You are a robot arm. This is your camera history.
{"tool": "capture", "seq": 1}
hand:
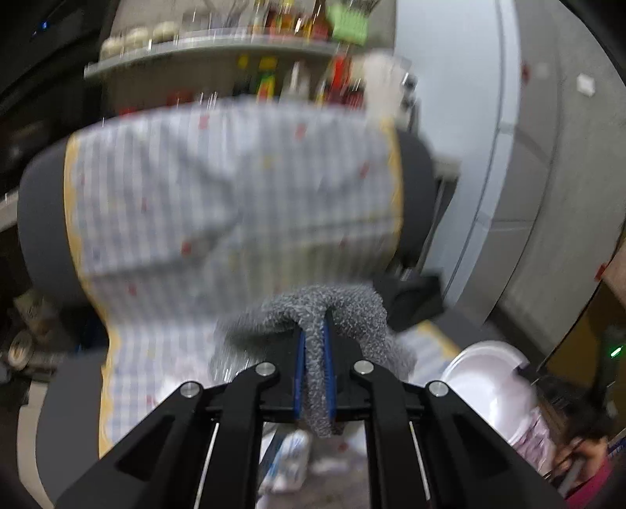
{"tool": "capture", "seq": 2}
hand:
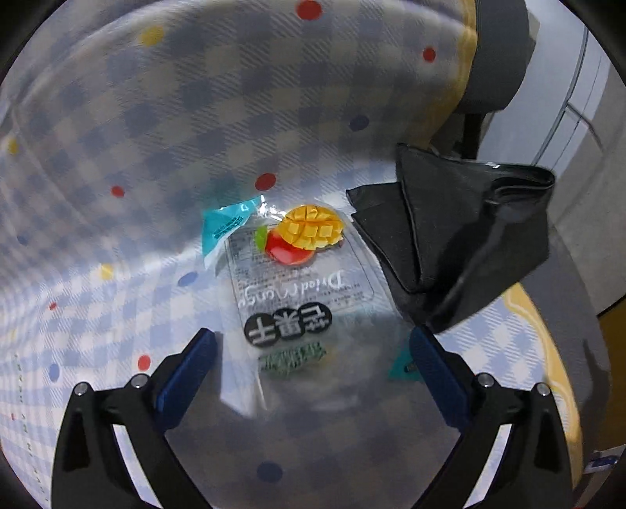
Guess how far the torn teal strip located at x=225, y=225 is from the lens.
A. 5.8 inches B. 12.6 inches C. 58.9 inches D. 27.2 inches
A.
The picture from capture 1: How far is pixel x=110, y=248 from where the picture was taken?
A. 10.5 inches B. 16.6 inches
A.
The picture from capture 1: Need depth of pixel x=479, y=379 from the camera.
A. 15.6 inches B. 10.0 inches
B.
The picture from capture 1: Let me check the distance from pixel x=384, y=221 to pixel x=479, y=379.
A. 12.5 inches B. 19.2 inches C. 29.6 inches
A.
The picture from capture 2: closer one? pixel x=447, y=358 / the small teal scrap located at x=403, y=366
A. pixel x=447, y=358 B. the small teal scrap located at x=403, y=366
A.
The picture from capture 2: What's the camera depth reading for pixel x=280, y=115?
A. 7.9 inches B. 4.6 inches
B.
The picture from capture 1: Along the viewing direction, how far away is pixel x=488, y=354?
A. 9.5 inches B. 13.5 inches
A.
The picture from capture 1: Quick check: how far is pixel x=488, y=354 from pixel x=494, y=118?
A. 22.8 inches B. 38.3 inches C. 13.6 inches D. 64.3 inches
A.
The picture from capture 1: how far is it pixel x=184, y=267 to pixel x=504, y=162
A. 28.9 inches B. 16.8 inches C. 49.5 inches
A.
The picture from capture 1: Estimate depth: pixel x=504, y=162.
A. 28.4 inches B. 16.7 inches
B.
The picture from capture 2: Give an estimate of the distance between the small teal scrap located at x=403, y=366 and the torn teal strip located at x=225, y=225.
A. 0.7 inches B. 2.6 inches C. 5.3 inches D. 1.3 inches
C.
